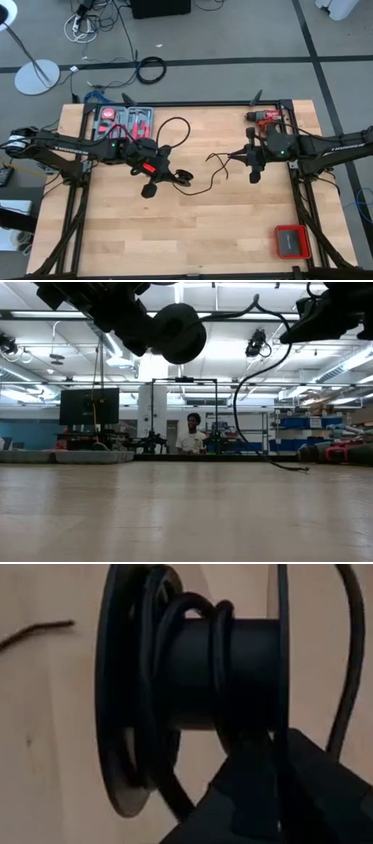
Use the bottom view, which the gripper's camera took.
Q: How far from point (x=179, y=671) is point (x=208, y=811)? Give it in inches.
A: 1.9 inches.
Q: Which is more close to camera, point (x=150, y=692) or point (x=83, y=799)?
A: Point (x=150, y=692).
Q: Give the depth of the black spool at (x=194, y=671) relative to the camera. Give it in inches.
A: 4.3 inches.
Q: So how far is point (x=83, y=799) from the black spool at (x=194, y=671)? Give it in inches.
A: 7.8 inches.
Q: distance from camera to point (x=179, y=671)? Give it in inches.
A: 4.3 inches.
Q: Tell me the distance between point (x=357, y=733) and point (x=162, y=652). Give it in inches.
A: 9.1 inches.
